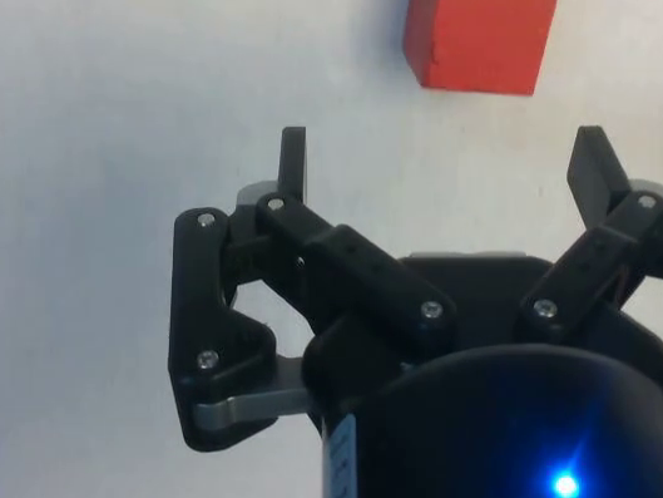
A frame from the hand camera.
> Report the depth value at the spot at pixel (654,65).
Looks like 37.0 centimetres.
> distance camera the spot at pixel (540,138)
About 38.5 centimetres.
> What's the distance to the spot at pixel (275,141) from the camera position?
The spot at pixel (275,141) sits about 37.3 centimetres away.
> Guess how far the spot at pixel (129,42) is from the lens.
The camera is 34.2 centimetres from the spot at pixel (129,42).
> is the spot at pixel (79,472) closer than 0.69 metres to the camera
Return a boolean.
True
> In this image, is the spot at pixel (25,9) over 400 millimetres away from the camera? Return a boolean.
False
